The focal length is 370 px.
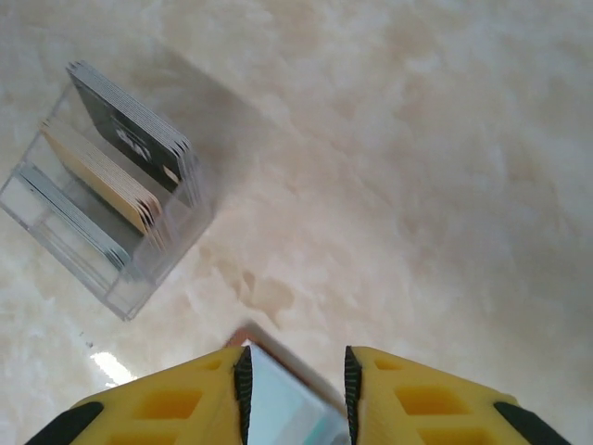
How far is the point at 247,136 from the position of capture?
0.27m

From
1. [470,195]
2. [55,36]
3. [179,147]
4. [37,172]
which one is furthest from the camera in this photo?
[55,36]

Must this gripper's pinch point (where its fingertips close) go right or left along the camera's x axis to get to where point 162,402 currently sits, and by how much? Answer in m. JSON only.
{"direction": "left", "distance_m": 0.027}

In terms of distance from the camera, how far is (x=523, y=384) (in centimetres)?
22.3

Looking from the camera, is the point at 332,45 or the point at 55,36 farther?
the point at 55,36

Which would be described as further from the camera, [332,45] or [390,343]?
[332,45]

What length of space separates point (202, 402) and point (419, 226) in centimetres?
21.0

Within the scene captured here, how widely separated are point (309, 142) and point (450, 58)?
12.3cm

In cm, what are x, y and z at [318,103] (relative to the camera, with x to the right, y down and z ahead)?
(1.6, -9.2, 27.1)

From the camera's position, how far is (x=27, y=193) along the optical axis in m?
0.28

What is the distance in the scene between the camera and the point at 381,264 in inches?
9.63

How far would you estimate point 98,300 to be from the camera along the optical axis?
0.844 ft

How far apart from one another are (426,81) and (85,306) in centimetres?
29.5

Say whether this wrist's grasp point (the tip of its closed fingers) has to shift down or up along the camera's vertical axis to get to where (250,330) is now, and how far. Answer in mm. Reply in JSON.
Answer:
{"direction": "down", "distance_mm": 34}

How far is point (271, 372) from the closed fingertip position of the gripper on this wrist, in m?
0.14

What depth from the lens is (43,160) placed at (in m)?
0.28

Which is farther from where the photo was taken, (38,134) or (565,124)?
(38,134)

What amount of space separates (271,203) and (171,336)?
11.5 cm

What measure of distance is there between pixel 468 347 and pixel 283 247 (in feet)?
0.44

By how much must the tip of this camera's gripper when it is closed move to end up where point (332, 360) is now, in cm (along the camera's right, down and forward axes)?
(2.2, 5.1, 14.2)

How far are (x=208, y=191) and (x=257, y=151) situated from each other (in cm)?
4.6

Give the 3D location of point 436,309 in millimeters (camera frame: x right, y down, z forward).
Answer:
(91, 54, 236)

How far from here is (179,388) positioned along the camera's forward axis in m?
0.07

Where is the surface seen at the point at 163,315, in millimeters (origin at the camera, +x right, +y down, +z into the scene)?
(-92, 62, 251)

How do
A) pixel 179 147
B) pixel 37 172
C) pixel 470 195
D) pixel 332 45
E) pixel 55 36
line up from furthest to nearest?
pixel 55 36 → pixel 332 45 → pixel 470 195 → pixel 37 172 → pixel 179 147

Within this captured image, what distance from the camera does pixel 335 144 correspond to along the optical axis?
264 mm

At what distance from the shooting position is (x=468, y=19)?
27.3 centimetres
